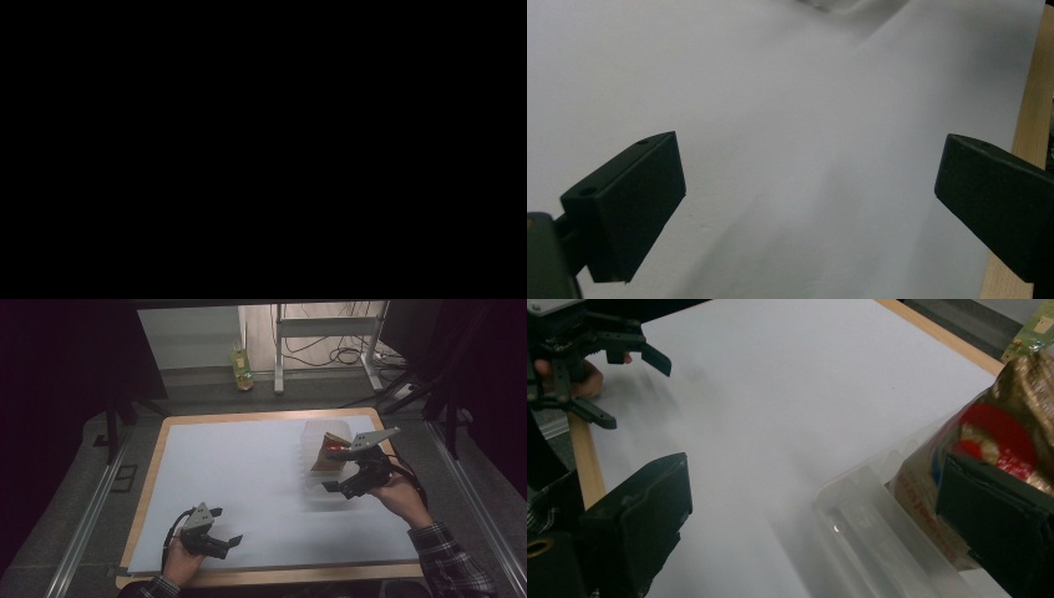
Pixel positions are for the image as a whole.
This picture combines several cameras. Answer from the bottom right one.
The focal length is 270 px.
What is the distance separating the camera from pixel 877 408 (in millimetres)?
350

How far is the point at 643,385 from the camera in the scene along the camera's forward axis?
15.19 inches

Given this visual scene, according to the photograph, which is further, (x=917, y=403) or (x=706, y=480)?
(x=917, y=403)

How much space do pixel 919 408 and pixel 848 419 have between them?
0.311 ft

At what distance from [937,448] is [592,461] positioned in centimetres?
36.2

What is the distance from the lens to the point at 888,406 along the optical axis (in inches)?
13.79

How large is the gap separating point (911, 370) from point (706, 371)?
0.30 m

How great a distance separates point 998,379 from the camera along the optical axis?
0.12m

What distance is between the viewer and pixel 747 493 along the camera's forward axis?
0.955 ft

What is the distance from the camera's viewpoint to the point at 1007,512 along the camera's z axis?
65 millimetres

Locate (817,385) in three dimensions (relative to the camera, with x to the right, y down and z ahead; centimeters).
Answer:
(3.8, -8.7, 37.6)

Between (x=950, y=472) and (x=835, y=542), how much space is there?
19.6cm

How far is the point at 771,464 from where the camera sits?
0.31 meters

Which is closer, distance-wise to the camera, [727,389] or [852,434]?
[852,434]

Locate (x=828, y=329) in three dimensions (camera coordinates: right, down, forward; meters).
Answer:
(0.063, -0.194, 0.442)

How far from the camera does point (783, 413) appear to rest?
0.35 m

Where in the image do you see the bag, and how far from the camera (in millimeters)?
[1005, 430], 115 millimeters

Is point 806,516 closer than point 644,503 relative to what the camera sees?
No
